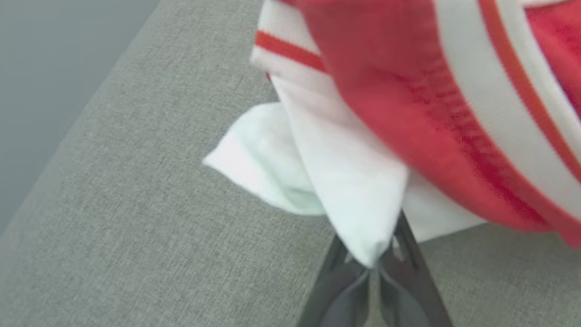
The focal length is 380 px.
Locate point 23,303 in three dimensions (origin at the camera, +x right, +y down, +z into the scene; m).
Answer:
(-0.148, 0.078, 0.230)

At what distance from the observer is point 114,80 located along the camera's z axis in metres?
0.291

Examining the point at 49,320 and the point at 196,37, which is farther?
the point at 196,37

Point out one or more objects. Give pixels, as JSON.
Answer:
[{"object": "garment", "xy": [359, 185]}]

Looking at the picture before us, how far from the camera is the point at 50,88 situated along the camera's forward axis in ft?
1.556

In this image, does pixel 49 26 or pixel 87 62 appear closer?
pixel 49 26

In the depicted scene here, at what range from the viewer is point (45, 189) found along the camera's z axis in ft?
0.877

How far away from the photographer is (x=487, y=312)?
0.149 m

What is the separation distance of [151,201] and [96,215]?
37 millimetres

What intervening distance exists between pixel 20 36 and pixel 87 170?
260 millimetres

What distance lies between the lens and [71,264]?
0.749ft

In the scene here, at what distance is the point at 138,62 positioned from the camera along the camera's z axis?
11.27 inches

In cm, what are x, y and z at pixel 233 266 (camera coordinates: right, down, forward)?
(-2.8, 5.1, 19.2)

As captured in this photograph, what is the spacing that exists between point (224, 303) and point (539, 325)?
5.65 inches

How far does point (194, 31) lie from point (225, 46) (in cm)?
3.4

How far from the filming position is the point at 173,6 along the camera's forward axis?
30.2cm

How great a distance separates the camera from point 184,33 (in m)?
0.279

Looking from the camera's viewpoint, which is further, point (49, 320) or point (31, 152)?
point (31, 152)
